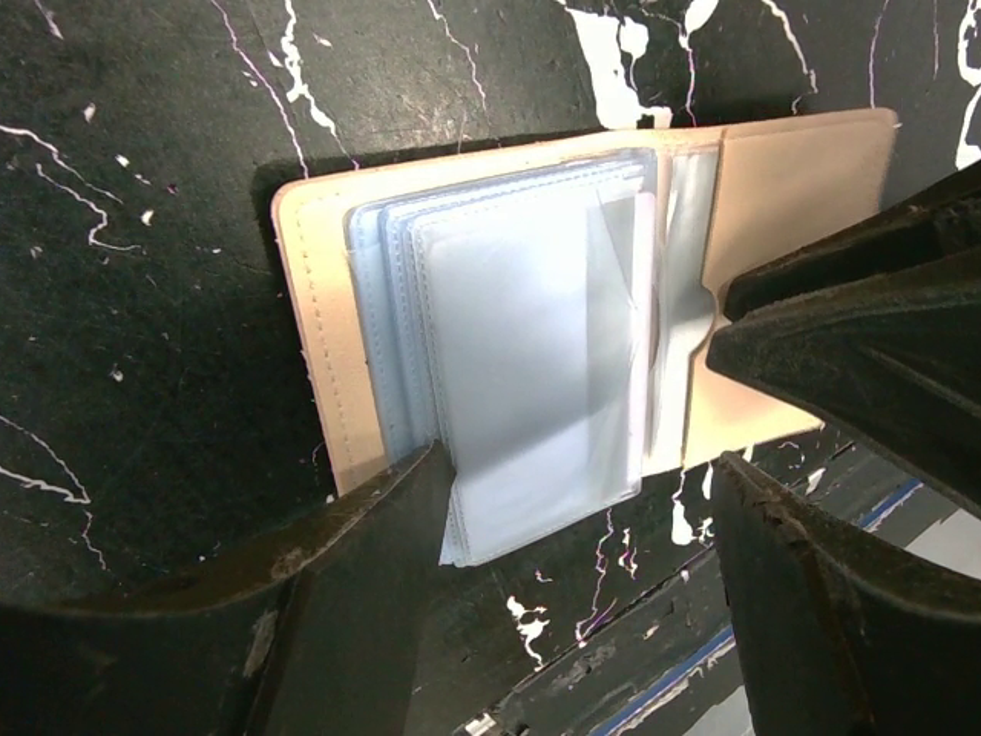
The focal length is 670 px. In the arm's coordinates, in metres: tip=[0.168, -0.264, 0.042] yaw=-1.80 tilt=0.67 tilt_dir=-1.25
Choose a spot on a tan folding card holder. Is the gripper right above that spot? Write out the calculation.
Tan folding card holder: pixel (797, 172)
Spot straight below the gripper: (541, 422)
Offset right in the picture ≈ 0.079 m
Offset up in the picture ≈ 0.048 m
Picture right, in the arm's axes = (cos(yaw), sin(yaw)) = (cos(-1.80), sin(-1.80)) = (-0.227, -0.974)
Picture up, in the arm's axes = (-sin(yaw), cos(yaw)) = (0.974, -0.227)
Move = offset right * picture right + offset up * picture up = 0.079 * (-0.227, -0.974) + 0.048 * (0.974, -0.227) = (0.029, -0.088) m
Goal = tip + move = (0.168, -0.264) + (0.029, -0.088) = (0.197, -0.352) m
Length of the move = sqrt(0.029^2 + (-0.088)^2) = 0.093 m
Lined up (within 0.02 m)? 0.093 >= 0.02, so no
